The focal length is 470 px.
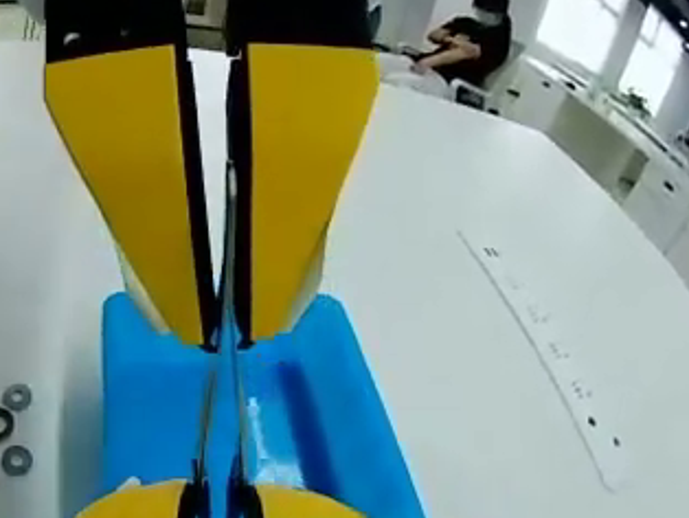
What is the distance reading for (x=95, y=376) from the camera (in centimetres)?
21.2

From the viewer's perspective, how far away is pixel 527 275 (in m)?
0.464

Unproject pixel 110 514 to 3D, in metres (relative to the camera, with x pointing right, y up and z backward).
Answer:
(-0.044, -0.052, -0.074)

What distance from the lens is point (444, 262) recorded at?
0.420 meters

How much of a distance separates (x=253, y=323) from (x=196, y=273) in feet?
0.040

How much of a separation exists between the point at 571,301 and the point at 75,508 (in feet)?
1.578

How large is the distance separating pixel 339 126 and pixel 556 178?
0.834m

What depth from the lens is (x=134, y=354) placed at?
0.215 meters

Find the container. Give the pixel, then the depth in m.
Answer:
(336, 420), 0.225 m

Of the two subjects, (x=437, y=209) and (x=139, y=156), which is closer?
(x=139, y=156)

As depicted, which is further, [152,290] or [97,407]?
[97,407]

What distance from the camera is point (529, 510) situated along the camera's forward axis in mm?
250

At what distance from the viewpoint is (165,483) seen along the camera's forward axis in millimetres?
92

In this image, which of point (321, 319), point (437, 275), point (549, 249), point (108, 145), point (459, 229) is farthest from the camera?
point (549, 249)

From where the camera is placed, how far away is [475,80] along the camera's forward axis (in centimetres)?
222.3

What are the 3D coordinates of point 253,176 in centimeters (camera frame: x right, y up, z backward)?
(-1.3, 1.2, -6.7)

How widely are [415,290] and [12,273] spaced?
0.976 ft

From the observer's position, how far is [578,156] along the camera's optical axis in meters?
2.867
